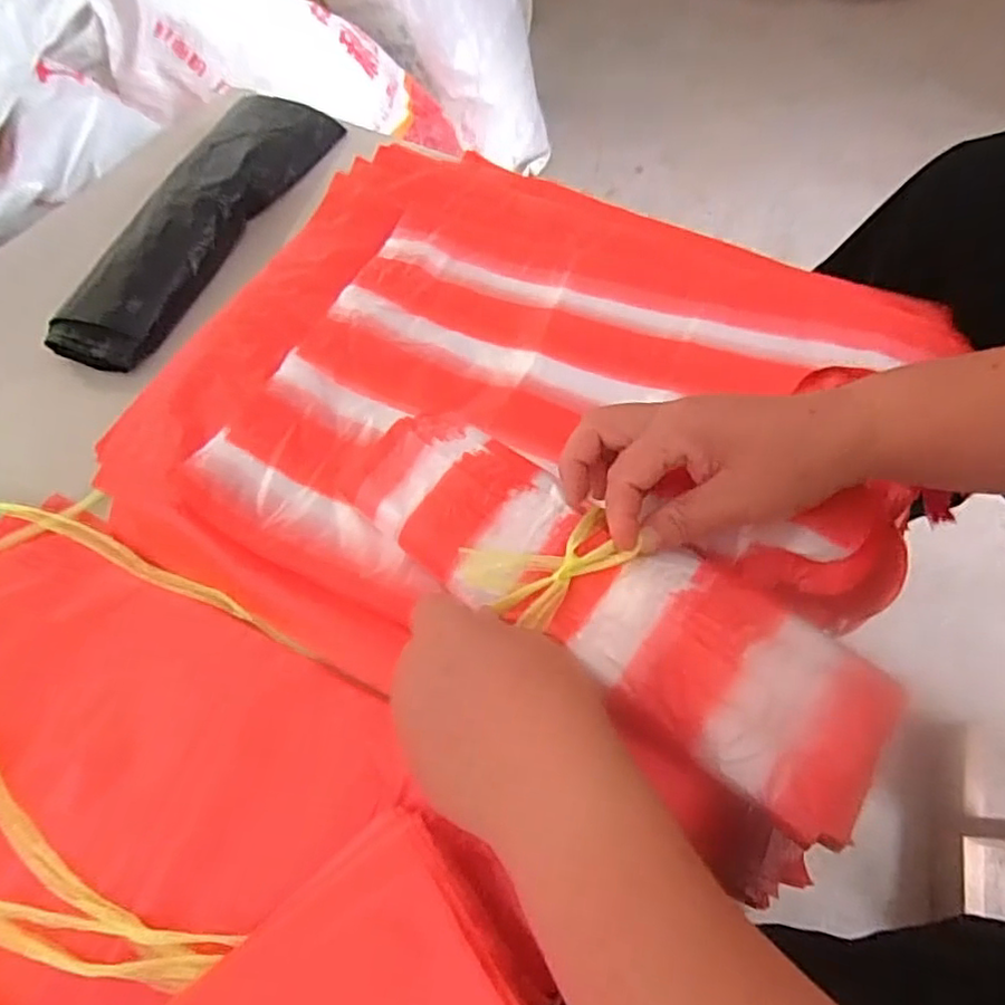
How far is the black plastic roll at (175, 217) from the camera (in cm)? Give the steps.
Opposite edges: (300, 104), (74, 362)
Actual size ≈ 31.4 cm
Size in pixels = √((300 - 74)² + (362 - 104)²) = 343 px
Focal length ≈ 680 px
Distance = focal length · actual size / size in pixels = 680 · 31.4 / 343 = 62.3 cm
